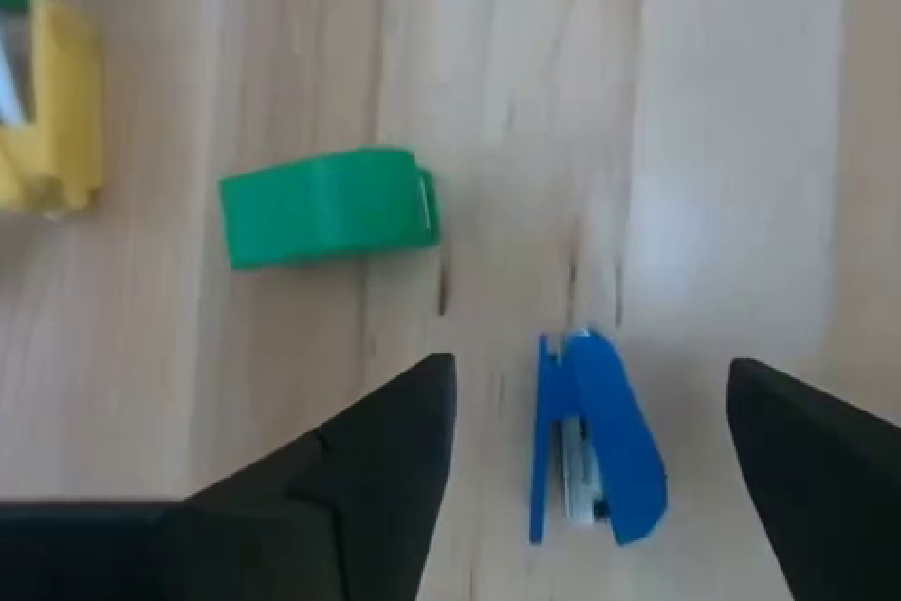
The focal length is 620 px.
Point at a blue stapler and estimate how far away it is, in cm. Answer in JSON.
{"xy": [587, 412], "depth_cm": 11.5}
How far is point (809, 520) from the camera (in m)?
0.08
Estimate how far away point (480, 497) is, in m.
0.13
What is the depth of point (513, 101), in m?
0.13
